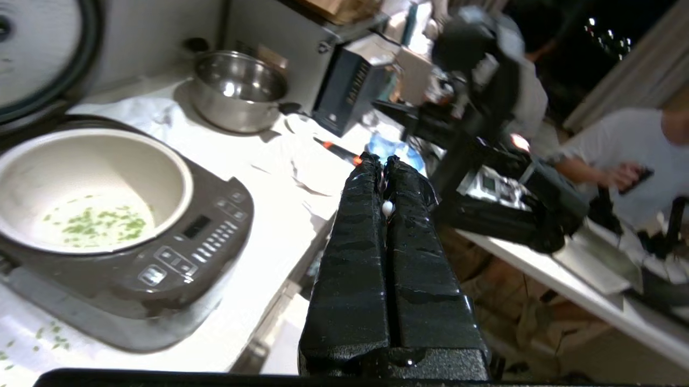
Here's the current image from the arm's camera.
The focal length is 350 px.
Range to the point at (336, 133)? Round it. 109 centimetres
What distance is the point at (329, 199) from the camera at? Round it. 90 centimetres
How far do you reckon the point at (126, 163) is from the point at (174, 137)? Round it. 28 centimetres
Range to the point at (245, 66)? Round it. 102 centimetres
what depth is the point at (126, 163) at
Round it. 58 centimetres
